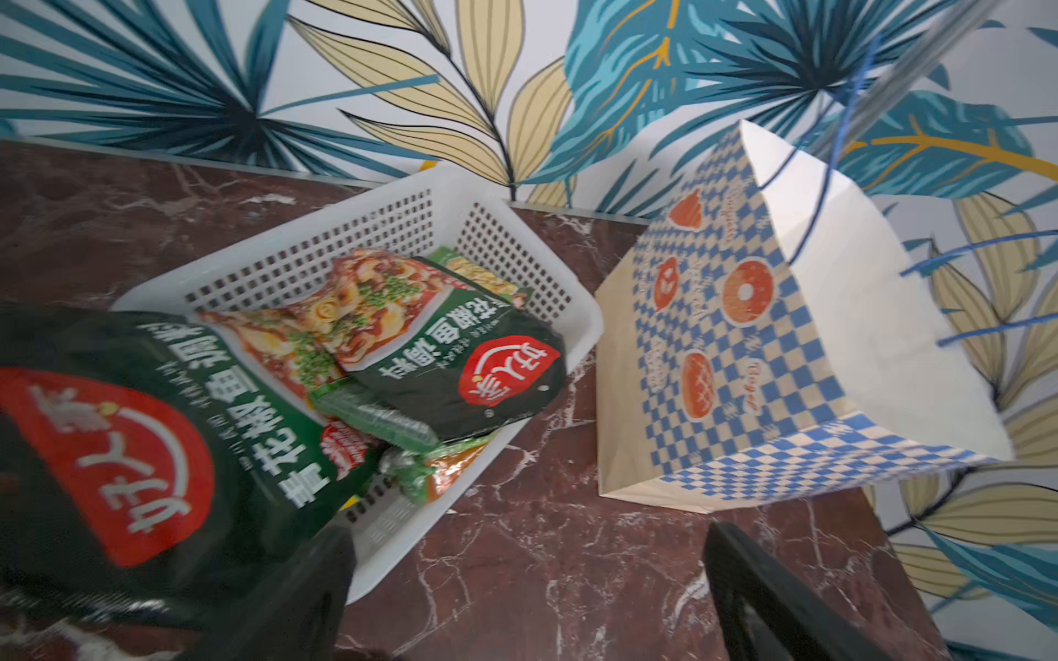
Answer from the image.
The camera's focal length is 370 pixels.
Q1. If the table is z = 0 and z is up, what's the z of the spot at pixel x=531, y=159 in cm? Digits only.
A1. 5.9

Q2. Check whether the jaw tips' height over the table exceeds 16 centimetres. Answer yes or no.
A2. Yes.

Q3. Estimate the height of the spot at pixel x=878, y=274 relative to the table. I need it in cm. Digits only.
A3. 24.8

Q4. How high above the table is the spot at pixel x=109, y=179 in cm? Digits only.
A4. 0.0

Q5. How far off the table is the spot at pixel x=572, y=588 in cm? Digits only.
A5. 0.0

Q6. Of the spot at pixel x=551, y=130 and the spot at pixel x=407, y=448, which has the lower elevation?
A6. spot at pixel x=551, y=130

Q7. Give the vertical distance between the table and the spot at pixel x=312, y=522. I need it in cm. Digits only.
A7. 11.6

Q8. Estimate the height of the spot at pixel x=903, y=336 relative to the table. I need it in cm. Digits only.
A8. 24.3

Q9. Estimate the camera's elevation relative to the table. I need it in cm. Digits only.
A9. 40.6

